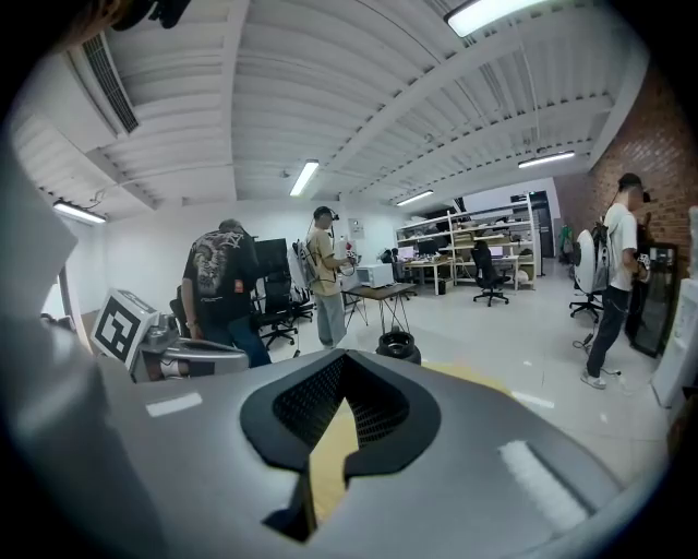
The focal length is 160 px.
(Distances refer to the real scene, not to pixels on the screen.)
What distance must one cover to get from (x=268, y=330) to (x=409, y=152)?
4.239 meters

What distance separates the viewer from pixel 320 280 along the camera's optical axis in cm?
161.4

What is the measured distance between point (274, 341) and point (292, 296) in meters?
0.876

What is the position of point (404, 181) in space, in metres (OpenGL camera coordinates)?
(1.432, 2.464, -3.872)

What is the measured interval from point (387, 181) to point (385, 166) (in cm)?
69.2

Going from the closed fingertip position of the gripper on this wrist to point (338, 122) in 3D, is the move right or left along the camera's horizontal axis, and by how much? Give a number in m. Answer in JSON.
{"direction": "left", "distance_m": 0.137}

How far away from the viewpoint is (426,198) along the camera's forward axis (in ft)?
15.225

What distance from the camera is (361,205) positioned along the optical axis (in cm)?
457.5

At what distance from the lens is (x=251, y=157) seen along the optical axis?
2057 mm

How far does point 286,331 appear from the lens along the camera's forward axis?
250.2cm

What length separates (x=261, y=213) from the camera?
10.974 ft

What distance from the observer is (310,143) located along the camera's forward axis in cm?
206.5

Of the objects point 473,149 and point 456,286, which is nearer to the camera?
point 473,149

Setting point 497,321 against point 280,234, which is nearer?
point 497,321

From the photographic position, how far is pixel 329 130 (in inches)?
72.82

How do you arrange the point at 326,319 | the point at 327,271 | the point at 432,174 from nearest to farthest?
the point at 327,271, the point at 326,319, the point at 432,174

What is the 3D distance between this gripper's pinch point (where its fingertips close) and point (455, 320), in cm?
268.2

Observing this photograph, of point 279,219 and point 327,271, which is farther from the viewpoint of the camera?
point 279,219

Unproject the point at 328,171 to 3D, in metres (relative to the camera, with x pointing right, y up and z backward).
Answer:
(-0.396, 1.978, -2.830)

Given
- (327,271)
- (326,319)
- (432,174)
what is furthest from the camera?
(432,174)

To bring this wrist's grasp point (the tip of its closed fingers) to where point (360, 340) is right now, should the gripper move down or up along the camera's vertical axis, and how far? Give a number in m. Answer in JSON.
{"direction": "down", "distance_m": 0.826}

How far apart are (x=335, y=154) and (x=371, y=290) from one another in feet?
7.873

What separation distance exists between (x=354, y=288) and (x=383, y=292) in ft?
1.457

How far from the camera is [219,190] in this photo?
2.494 metres

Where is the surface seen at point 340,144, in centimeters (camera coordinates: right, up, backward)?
(-13.9, 207.9, -221.1)

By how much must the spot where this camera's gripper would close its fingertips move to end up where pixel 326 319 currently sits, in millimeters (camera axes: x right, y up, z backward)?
(-270, -477, -1833)

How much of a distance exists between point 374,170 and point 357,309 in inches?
118.65
